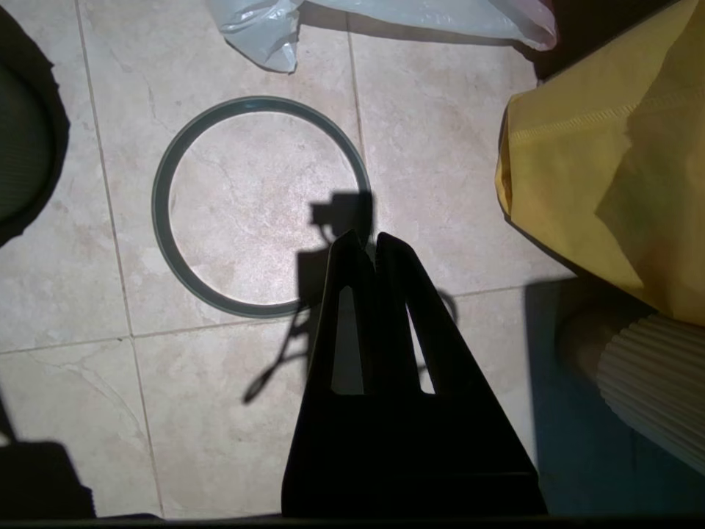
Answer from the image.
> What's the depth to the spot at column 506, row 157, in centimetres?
Close to 56.9 centimetres.
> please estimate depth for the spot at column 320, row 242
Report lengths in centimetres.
Close to 57.1 centimetres.
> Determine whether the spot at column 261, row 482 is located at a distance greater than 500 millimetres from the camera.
yes
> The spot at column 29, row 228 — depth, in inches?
Its depth is about 21.4 inches.
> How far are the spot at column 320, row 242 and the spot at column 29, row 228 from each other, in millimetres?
That's roughly 345 millimetres.
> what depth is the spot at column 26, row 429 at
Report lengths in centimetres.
Depth: 56.6 centimetres.
